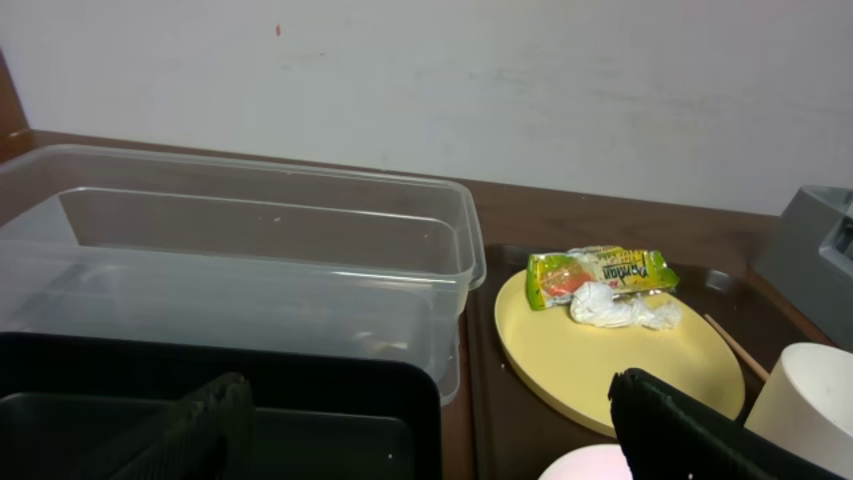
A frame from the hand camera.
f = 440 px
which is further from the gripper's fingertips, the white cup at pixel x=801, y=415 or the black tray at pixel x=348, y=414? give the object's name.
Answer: The white cup
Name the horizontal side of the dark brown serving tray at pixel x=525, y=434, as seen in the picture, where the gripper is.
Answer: Left
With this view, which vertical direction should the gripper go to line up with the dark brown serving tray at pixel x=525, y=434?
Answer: Down
